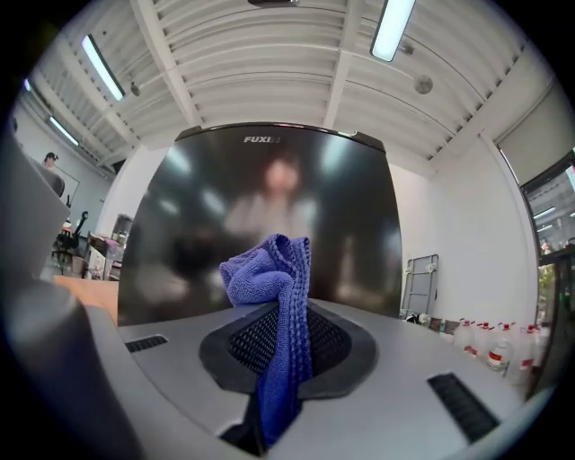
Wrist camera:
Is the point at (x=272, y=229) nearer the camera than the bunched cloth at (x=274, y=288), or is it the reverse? the bunched cloth at (x=274, y=288)
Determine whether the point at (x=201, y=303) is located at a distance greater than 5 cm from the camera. yes
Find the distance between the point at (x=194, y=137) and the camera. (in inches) ~7.3 in
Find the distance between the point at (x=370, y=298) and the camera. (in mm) ~125 mm
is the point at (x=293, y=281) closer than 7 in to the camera yes
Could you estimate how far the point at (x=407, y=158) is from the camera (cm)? ~158.5 cm
